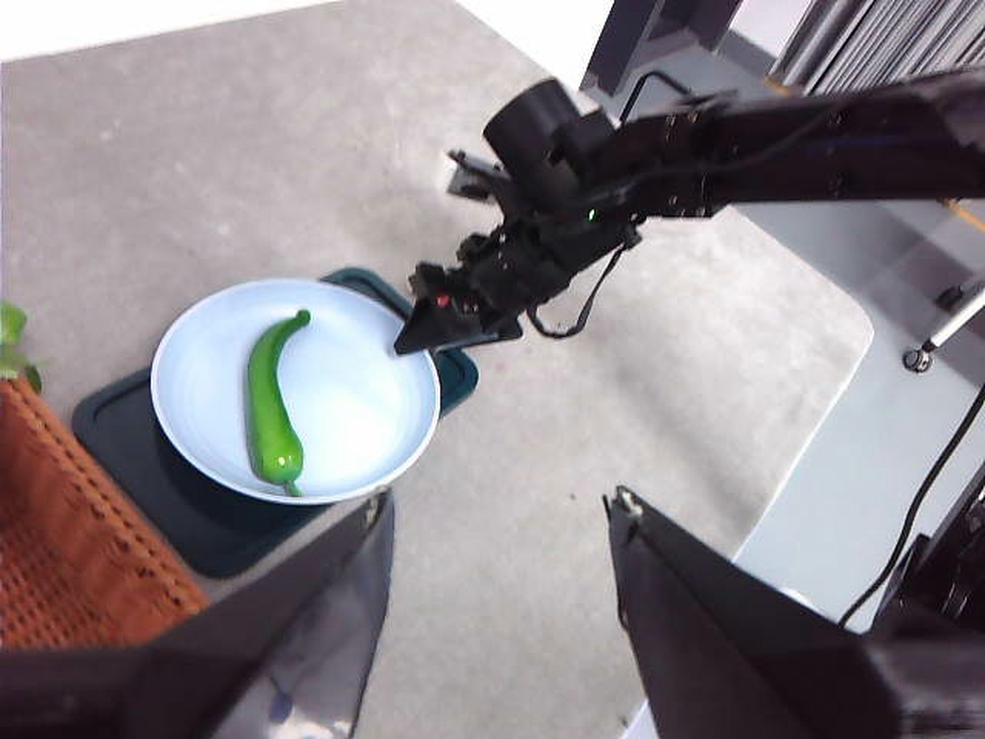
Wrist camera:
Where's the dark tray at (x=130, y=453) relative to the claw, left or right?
Left.
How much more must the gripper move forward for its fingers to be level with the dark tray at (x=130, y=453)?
0.303 m.
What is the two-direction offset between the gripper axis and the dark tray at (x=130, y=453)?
Left: 0.249 m and down: 0.144 m.
